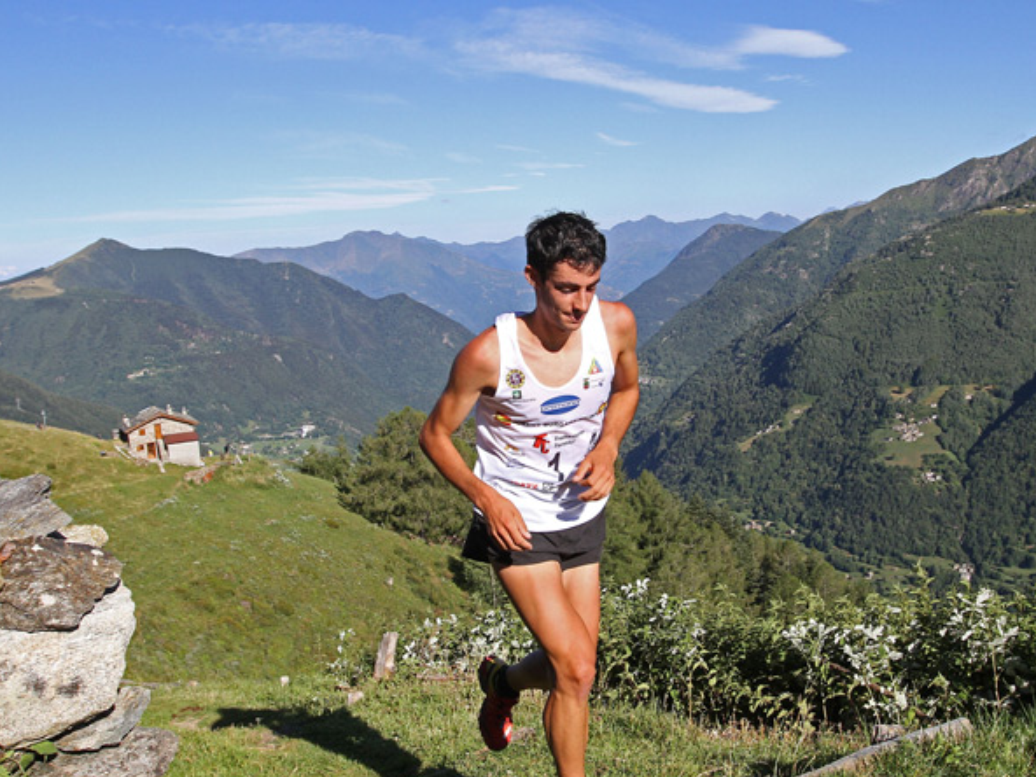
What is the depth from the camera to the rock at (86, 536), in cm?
459.8
